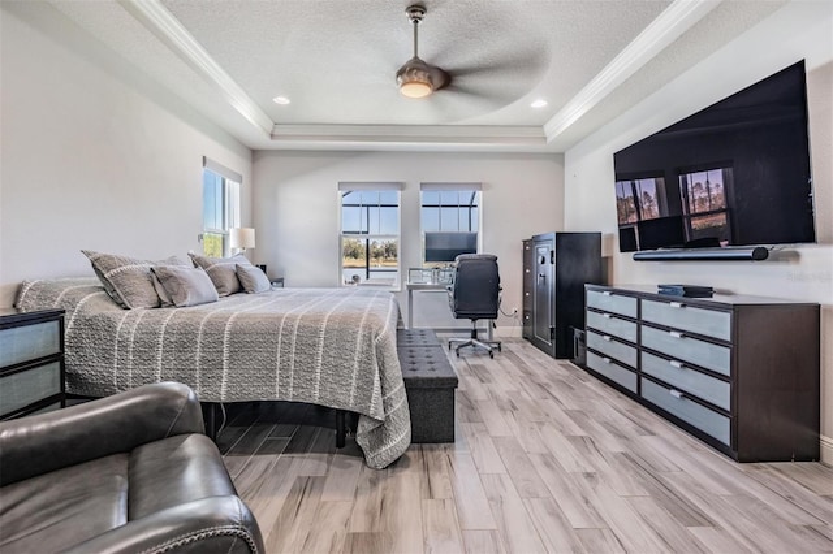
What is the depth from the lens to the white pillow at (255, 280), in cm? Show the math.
Edges: (236, 264), (270, 290)
True size parallel to the image plane ~ 38.5 cm
Size in pixels = sqrt((270 - 236)**2 + (290 - 264)**2) = 43 px
Focal length ~ 400 px
Depth = focal length * true size / size in pixels = 400 * 38.5 / 43 = 358.1 cm
